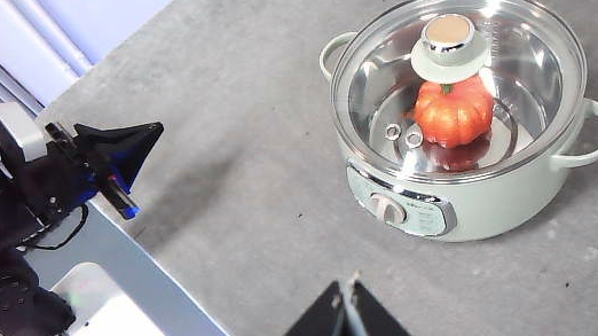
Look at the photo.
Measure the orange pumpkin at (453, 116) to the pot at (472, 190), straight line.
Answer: roughly 0.103 m
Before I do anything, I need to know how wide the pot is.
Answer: roughly 0.239 m
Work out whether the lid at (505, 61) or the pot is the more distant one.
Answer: the lid
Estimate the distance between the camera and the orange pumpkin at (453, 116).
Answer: roughly 0.516 m
